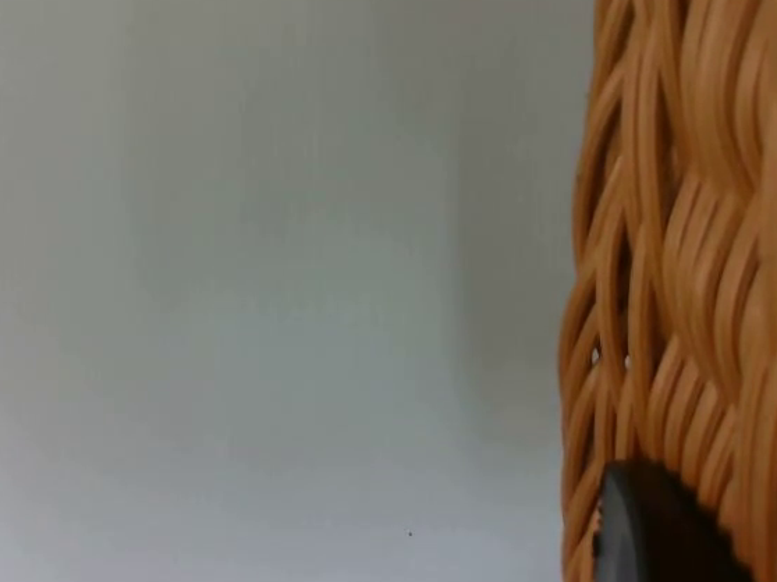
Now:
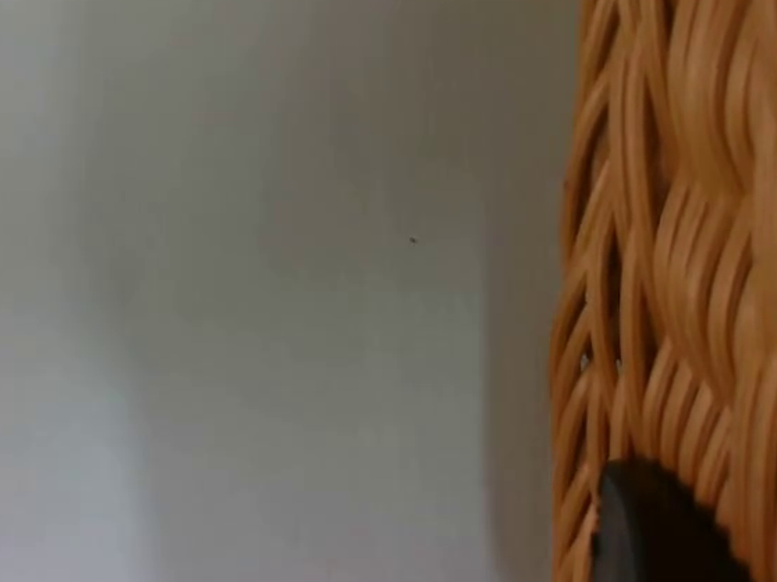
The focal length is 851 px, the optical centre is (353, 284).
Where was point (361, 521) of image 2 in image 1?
[552, 273]
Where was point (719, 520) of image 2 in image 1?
on the gripper
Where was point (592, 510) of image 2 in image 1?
on the gripper
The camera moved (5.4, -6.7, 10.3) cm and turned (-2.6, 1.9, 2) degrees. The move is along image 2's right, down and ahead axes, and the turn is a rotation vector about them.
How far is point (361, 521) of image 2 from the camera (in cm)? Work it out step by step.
Match in image 1: (552, 273)
Lens distortion: small
Without the rotation = (552, 273) rotated by (2.6, -1.9, -2) degrees = (522, 228)
Disparity in y = 228 − 521 = -293 px
Pixels from centre = 228 − 284 = -56 px
Depth = (focal length × move down − pixels from centre × move ahead) / disparity = (851 × (-6.7) − (-56) × 10.3) / (-293) = (-5701.7 − (-576.8)) / (-293) = -5124.9 / (-293) = 17.5 cm
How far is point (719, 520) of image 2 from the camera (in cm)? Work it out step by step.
Match in image 1: it moves with the camera, so can't triangulate
Estimated depth ≈ 10.4 cm
